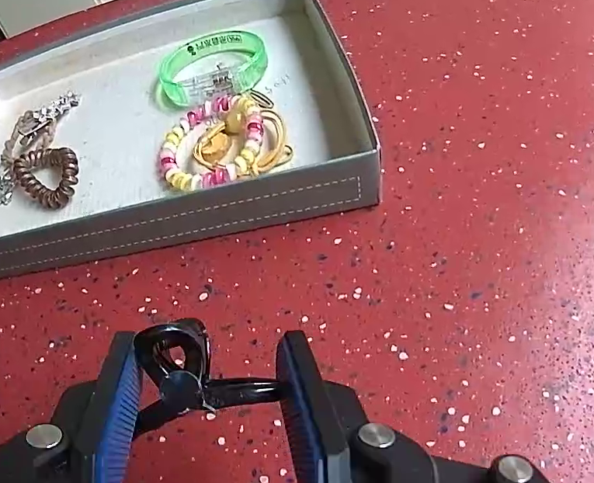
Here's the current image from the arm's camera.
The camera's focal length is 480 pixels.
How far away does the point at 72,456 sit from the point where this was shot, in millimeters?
66mm
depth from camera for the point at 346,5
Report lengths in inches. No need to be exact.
14in
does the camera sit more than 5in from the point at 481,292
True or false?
true
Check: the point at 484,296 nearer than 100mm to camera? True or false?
false
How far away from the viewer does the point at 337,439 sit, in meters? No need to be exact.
0.08m
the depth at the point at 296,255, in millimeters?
223mm
